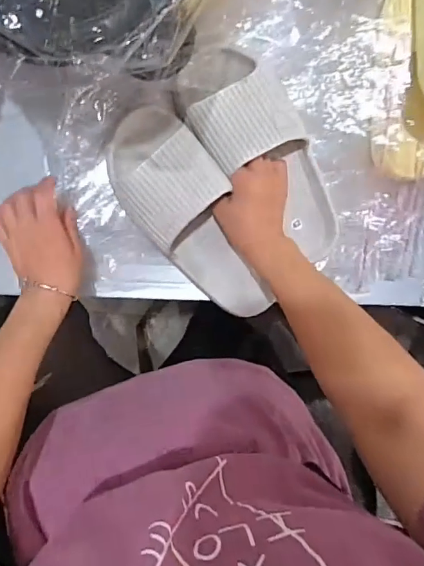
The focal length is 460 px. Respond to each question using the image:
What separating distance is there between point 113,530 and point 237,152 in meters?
0.353

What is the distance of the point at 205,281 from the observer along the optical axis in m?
0.544

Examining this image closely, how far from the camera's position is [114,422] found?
1.410ft

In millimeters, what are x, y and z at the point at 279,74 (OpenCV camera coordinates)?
(74, -243, 515)

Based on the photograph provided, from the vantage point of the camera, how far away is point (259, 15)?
49.3 centimetres

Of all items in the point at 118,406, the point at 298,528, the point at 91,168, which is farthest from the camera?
the point at 91,168

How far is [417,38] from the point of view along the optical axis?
19.10 inches

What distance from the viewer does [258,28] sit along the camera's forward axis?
0.496 metres

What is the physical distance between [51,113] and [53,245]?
0.158m

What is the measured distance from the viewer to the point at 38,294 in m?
0.428

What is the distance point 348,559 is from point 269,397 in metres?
0.222

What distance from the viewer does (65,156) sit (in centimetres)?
48.5

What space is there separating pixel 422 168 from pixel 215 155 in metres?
0.237

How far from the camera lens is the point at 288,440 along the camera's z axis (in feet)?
1.454

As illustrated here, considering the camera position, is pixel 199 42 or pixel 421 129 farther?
pixel 421 129

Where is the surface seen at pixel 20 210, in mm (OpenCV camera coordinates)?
(-193, -75, 425)

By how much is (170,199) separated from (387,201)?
0.268 m

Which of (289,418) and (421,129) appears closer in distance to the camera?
(289,418)

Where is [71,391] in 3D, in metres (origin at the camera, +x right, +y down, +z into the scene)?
(-0.251, 0.181, 0.797)

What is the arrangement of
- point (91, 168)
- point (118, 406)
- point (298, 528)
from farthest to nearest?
1. point (91, 168)
2. point (118, 406)
3. point (298, 528)

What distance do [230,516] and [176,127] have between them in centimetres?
36.3

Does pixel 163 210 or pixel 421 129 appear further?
pixel 421 129

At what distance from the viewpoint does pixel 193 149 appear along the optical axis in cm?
47.4
